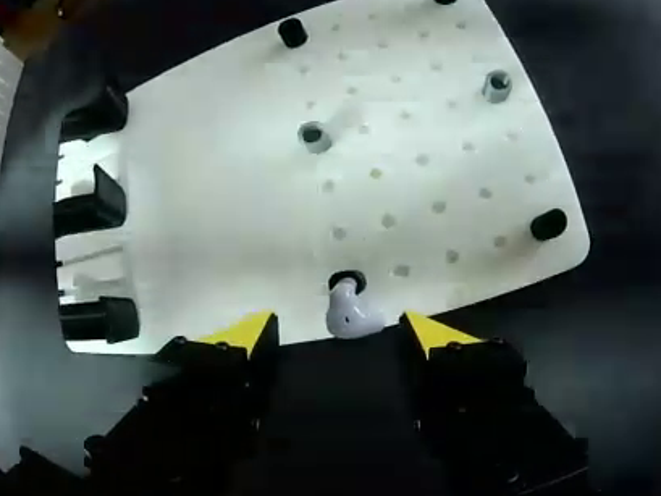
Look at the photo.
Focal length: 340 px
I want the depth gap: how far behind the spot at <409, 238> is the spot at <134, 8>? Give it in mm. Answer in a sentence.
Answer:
It's 71 millimetres farther away.
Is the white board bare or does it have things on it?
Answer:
It has things on it.
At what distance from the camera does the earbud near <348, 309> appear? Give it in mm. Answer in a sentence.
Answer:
The earbud near <348, 309> sits about 102 millimetres away.
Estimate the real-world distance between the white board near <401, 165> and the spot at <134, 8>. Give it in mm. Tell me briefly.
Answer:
About 265 millimetres.
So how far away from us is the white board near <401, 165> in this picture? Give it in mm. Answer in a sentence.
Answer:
The camera is 132 millimetres from the white board near <401, 165>.
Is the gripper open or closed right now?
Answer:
The gripper is open, with its two fingers apart.
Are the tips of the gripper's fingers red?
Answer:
No, the gripper's fingertips have yellow on them.
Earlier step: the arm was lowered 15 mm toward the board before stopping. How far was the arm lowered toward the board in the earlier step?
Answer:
The arm was lowered 15 mm.
